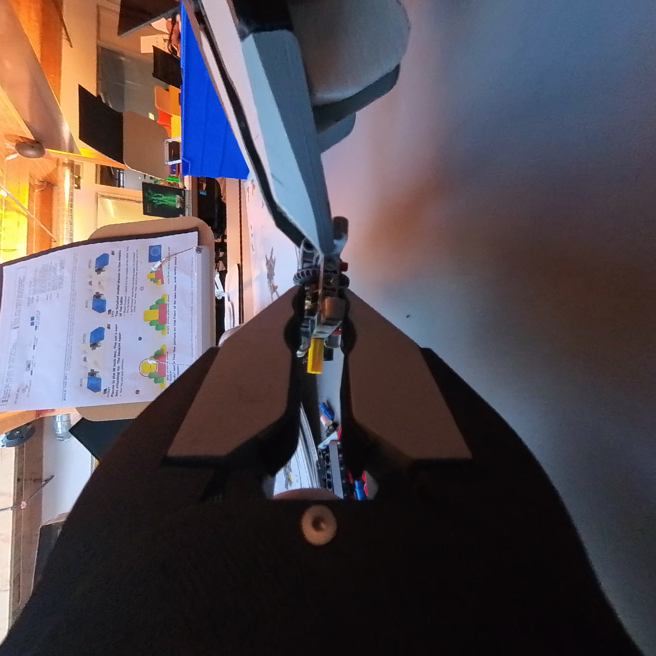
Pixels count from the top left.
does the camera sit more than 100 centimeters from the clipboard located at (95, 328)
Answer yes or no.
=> No.
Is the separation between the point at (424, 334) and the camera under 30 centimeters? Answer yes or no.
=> Yes.
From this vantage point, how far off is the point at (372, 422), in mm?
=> Estimated at 72 millimeters.
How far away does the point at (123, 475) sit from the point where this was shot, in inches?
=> It's roughly 2.4 inches from the lens.
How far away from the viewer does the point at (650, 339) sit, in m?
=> It's 0.078 meters away.
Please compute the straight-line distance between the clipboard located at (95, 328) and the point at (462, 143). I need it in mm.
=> About 591 millimeters.
